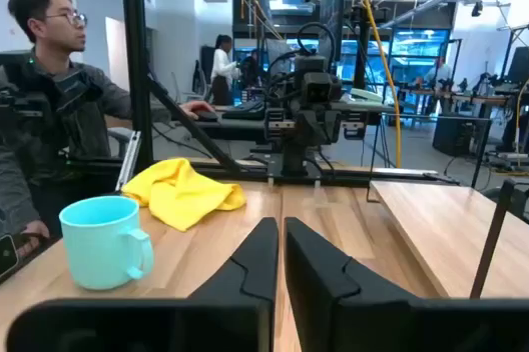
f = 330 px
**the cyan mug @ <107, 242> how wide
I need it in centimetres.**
9.2

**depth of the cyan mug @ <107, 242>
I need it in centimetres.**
35.1

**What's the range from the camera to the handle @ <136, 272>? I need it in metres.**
0.367

